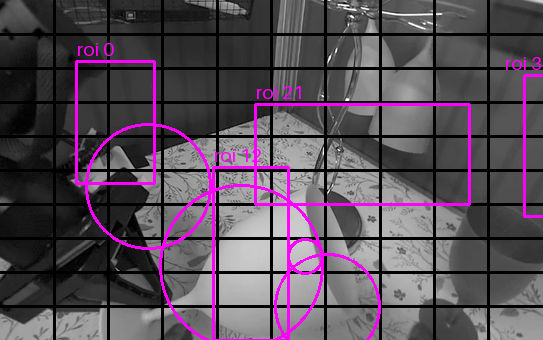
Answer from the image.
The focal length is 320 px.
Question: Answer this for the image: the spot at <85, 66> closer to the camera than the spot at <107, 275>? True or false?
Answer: true

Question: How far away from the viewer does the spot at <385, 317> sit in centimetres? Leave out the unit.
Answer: 40.9

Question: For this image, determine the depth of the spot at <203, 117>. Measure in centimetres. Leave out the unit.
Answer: 76.1

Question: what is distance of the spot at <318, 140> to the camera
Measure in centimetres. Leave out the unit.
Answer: 75.3

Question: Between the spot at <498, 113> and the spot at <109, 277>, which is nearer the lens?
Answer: spot at <109, 277>

